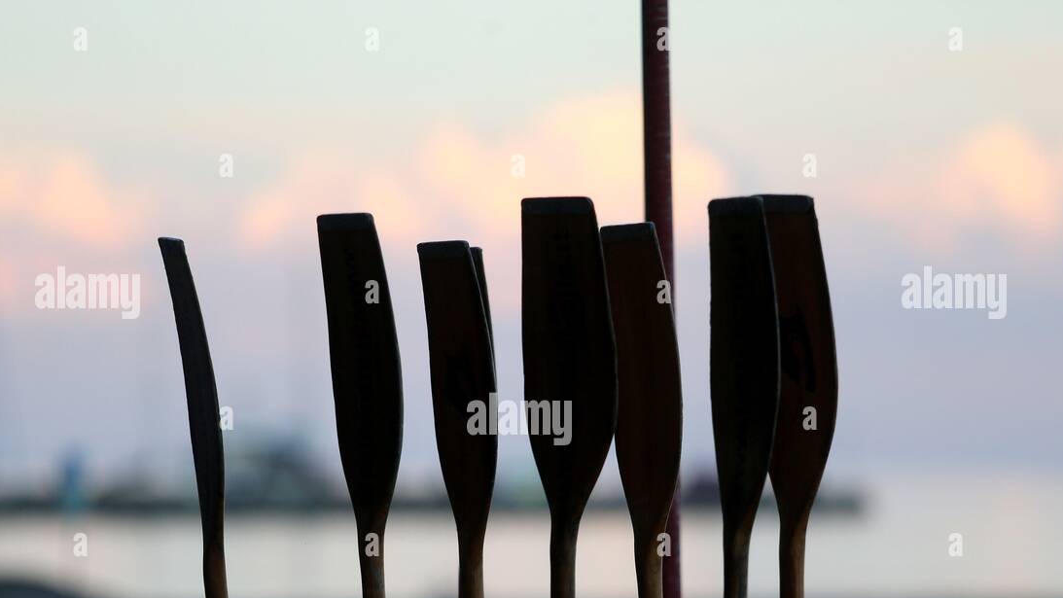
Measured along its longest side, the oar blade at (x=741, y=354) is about 0.55 meters.
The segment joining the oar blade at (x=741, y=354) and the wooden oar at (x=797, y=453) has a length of 0.20 meters.
